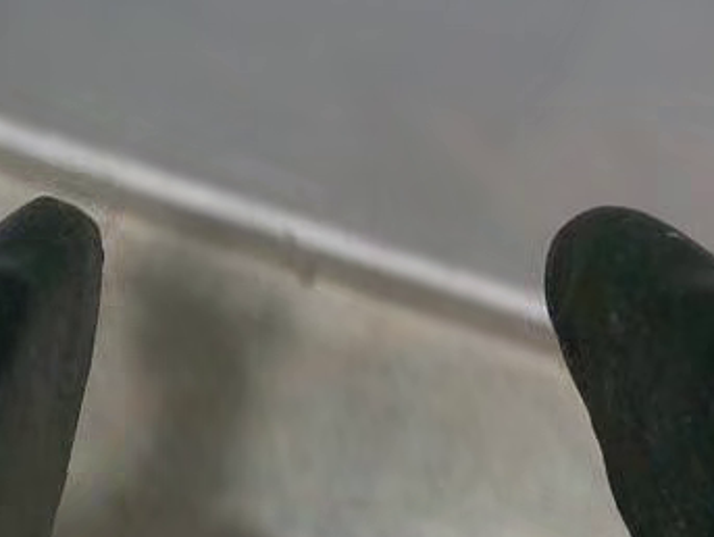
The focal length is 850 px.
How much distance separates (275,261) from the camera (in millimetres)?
647

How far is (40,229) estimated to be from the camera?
83 mm

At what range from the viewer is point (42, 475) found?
77 millimetres

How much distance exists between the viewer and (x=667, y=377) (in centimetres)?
7.9

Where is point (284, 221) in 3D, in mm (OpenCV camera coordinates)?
(-49, -32, 554)

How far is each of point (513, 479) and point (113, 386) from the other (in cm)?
30.7

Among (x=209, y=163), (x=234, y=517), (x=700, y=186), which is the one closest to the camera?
(x=700, y=186)

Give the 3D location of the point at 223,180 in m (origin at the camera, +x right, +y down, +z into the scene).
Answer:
(-0.084, -0.056, 0.518)

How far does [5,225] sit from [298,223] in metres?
0.466

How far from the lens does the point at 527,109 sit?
1.056 ft

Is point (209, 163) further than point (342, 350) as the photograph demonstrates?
No

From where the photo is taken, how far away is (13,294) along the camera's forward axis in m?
0.070

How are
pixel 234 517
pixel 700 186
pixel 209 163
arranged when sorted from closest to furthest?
pixel 700 186 → pixel 209 163 → pixel 234 517

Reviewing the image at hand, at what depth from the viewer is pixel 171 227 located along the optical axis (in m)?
0.652

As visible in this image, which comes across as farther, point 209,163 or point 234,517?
point 234,517

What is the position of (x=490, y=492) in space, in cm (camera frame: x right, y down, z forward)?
(9.4, 16.0, 63.8)

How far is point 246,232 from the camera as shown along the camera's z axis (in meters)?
0.605

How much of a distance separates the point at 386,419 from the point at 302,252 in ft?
0.471

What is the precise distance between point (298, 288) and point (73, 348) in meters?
0.577

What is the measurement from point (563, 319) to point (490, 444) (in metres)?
0.561

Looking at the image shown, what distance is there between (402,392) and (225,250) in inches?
6.82

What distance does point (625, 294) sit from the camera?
0.087 m

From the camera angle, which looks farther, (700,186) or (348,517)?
(348,517)
